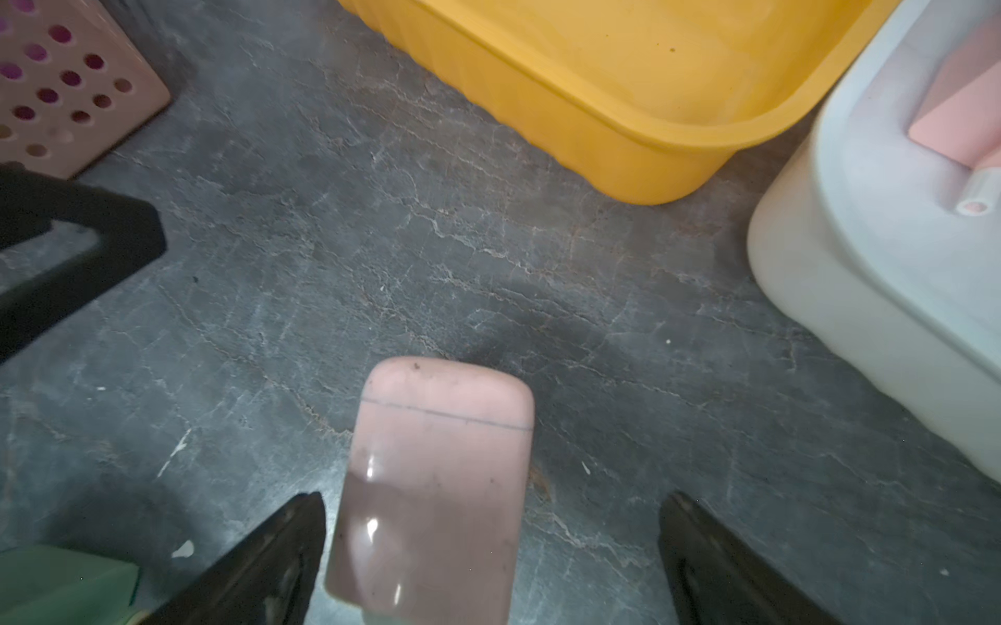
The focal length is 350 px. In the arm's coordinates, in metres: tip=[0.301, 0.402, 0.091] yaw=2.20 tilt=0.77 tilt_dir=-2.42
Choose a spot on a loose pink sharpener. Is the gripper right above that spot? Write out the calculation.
Loose pink sharpener: pixel (433, 487)
Spot straight below the gripper: (492, 510)
Error right in the picture ~ -0.016 m
Error up in the picture ~ 0.005 m
Picture right, in the arm's axes = (cos(yaw), sin(yaw)) = (cos(2.20), sin(2.20)) = (-0.589, 0.808)
Picture up, in the arm's axes = (-sin(yaw), cos(yaw)) = (-0.808, -0.589)
Move = error right * picture right + error up * picture up = -0.016 * (-0.589, 0.808) + 0.005 * (-0.808, -0.589) = (0.005, -0.016) m
New position = tip + move = (0.301, 0.402) + (0.005, -0.016) = (0.306, 0.386) m
Distance to move = sqrt(0.005**2 + (-0.016)**2) = 0.017 m
Lined up (within 0.02 m)? 0.017 < 0.02, so yes
